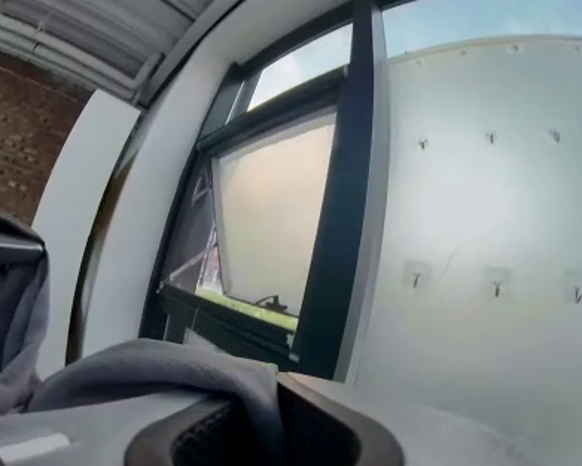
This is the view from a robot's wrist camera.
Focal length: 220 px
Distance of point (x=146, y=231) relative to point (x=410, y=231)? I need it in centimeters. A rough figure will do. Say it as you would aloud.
one hundred seven centimetres
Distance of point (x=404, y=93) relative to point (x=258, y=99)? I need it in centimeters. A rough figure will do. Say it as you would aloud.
eighty centimetres
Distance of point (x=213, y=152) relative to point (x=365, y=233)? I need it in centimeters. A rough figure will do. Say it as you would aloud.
ninety-seven centimetres
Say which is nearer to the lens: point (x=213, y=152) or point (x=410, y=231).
point (x=410, y=231)
